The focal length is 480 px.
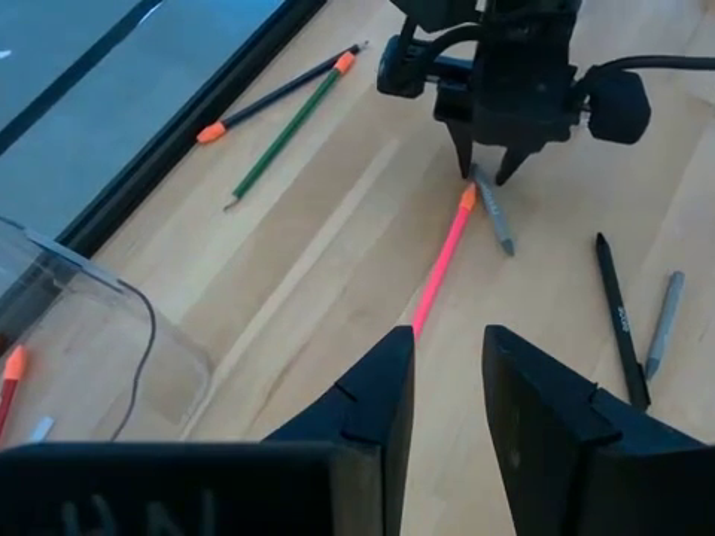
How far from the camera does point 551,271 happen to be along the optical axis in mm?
362

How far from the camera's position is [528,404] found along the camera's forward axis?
71 mm

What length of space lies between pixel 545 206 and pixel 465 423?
187mm

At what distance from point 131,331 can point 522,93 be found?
1.064ft

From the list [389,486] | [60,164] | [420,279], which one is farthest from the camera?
[60,164]

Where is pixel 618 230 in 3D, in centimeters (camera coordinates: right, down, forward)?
(21.0, -3.1, 36.9)

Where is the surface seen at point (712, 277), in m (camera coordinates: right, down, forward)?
(0.273, 0.007, 0.345)

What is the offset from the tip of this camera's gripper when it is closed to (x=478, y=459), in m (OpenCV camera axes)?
(0.061, 0.109, 0.208)

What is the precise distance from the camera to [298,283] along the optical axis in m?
0.381

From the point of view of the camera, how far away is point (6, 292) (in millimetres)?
384

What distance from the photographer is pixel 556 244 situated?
0.370 m

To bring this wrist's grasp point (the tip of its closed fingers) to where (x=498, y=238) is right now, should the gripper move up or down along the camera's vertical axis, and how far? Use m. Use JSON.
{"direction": "up", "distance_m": 0.043}

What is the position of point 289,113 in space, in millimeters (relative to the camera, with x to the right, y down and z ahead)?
(-61, -141, 448)

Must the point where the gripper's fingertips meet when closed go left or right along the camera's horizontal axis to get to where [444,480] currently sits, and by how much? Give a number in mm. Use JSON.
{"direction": "right", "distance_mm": 37}

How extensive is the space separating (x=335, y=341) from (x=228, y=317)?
8.5cm

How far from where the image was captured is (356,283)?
1.233 ft

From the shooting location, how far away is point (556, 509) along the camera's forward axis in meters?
0.062

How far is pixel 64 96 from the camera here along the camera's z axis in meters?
1.643

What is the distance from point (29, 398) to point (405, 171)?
1.087 feet

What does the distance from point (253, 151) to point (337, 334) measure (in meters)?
0.185

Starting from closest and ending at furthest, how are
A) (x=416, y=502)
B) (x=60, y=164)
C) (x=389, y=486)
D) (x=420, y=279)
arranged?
1. (x=389, y=486)
2. (x=416, y=502)
3. (x=420, y=279)
4. (x=60, y=164)

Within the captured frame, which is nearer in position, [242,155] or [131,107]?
[242,155]

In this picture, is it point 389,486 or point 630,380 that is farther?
point 630,380

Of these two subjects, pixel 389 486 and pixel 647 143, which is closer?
pixel 389 486

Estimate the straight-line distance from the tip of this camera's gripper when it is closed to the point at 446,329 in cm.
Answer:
25.2

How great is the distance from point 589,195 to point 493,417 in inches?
13.68

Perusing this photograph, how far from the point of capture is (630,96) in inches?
11.50
